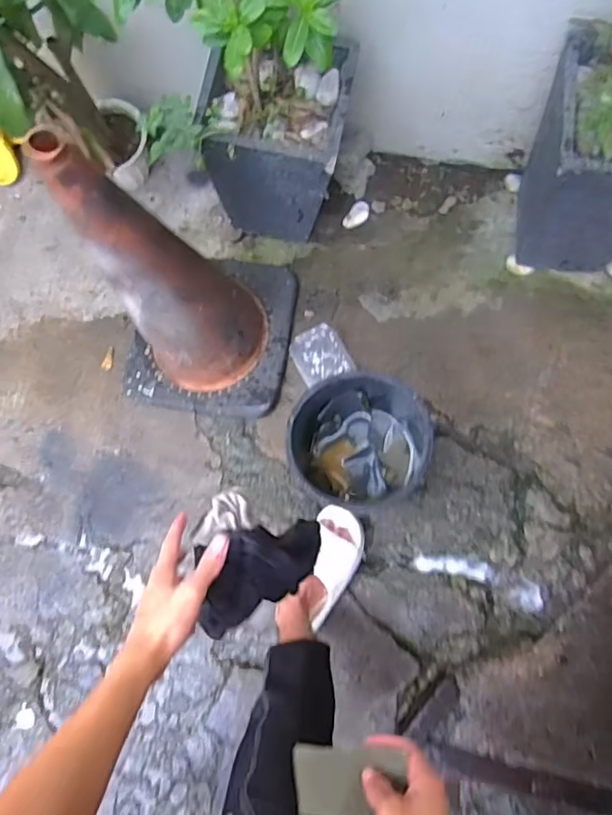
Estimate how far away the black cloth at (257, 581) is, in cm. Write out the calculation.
Edges: (199, 615), (320, 540)
True size ≈ 16.6 cm
Size in pixels = sqrt((320 - 199)^2 + (615 - 540)^2) = 142 px
Focal length ≈ 570 px
Depth = focal length * true size / size in pixels = 570 * 16.6 / 142 = 66.6 cm
